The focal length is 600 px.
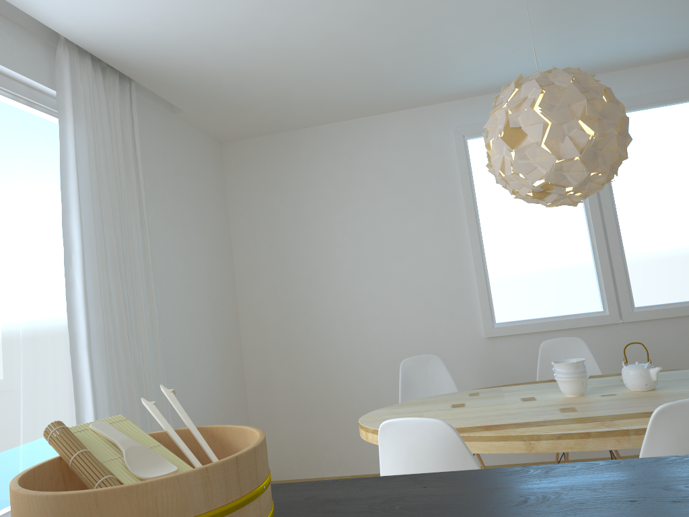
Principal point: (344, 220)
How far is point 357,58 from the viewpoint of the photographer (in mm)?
3567

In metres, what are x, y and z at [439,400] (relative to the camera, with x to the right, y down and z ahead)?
(0.48, 0.92, 3.03)

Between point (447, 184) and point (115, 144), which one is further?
point (447, 184)

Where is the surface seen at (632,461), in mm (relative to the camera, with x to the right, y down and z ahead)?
(497, 415, 1027)

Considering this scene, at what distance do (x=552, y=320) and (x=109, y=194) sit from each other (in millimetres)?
3070

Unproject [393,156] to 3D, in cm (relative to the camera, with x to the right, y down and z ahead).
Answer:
(38, -50, 465)

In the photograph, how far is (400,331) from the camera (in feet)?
14.7

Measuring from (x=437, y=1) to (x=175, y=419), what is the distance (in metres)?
2.78

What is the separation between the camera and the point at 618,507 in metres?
0.84

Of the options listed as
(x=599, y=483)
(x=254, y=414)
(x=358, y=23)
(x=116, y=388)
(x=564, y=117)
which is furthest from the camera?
(x=254, y=414)

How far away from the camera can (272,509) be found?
0.92m

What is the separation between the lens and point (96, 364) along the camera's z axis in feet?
9.11

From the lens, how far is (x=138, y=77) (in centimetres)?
343

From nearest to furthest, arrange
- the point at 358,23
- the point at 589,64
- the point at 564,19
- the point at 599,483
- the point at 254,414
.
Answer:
1. the point at 599,483
2. the point at 358,23
3. the point at 564,19
4. the point at 589,64
5. the point at 254,414

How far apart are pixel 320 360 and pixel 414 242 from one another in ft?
3.80

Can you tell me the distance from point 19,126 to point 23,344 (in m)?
0.99

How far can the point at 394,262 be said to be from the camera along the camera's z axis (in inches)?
179

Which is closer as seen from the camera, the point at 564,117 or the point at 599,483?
the point at 599,483

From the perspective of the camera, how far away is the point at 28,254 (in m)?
2.68

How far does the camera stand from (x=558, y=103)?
8.16 feet

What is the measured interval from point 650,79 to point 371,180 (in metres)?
2.16

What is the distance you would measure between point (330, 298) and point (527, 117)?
8.26ft
